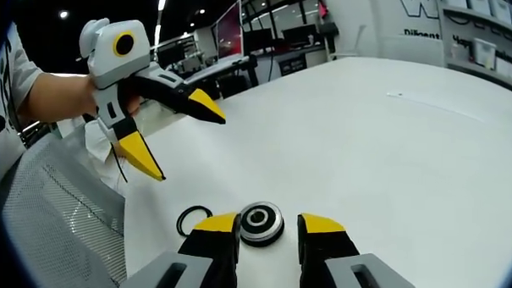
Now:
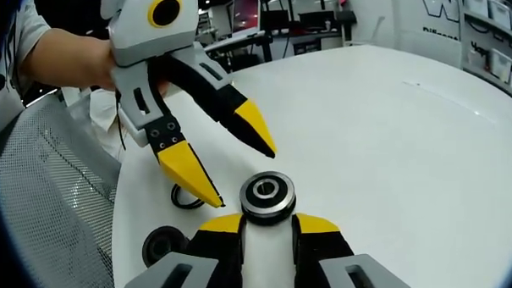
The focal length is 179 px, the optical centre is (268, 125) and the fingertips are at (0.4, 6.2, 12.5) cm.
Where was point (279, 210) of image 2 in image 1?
[269, 234]
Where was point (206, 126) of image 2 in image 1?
[194, 153]
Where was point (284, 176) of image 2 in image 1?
[273, 205]
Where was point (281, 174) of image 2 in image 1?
[270, 203]
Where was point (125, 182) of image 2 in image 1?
[131, 215]
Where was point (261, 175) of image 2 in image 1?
[253, 206]
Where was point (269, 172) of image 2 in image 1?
[260, 202]
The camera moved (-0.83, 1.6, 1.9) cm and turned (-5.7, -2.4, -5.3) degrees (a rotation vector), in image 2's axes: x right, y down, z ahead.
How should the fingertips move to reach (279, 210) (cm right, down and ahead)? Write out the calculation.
Same point in image 1: (269, 234)
Lens distortion: too large to triangulate
Depth by eye: about 11.2 cm
Right of the camera: about 0.7 cm
Down from the camera: about 5.8 cm
From the fingertips = (right, down, depth) - fingertips = (0.7, 5.8, 11.2) - (0.4, 6.2, 12.5) = (0.3, -0.4, -1.3) cm
Between the fingers? yes
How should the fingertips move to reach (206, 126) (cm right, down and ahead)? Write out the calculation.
Same point in image 1: (194, 153)
Lens distortion: small
Corrected for the turn = (194, 153) rotated by (5.7, 2.4, 5.3) degrees = (202, 128)
Shift in x = 202 - 206 = -4 px, too small to triangulate
Depth by eye: about 26.7 cm
Right of the camera: about -9.8 cm
Down from the camera: about 0.2 cm
From the fingertips = (right, down, depth) - fingertips = (-9.8, 0.2, 26.7) - (0.4, 6.2, 12.5) = (-10.2, -6.0, 14.2) cm
Between the fingers? no
